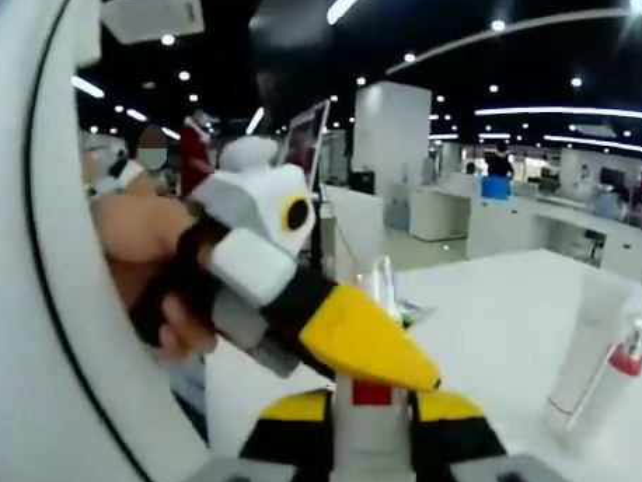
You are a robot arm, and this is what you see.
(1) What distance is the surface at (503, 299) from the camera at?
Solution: 54.1 cm.
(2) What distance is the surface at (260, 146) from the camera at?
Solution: 19.5 cm.
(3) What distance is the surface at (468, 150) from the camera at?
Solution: 516.4 cm.
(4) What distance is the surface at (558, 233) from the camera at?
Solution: 234.6 cm.
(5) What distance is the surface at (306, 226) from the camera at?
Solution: 20.5 cm.
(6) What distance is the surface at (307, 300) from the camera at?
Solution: 10.5 cm.
